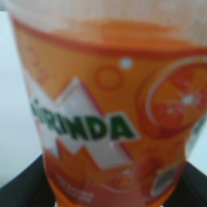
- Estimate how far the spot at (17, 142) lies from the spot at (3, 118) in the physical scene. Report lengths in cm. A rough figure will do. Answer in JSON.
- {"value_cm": 4}
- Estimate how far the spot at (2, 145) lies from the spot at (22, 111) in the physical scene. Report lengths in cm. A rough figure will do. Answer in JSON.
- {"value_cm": 5}
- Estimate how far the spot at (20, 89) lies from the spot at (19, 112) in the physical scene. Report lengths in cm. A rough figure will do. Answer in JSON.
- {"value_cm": 5}
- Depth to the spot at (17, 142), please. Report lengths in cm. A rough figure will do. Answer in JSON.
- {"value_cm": 21}
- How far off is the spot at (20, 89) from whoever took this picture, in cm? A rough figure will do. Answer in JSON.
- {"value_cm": 27}
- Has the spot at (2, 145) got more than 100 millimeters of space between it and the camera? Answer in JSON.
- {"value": true}
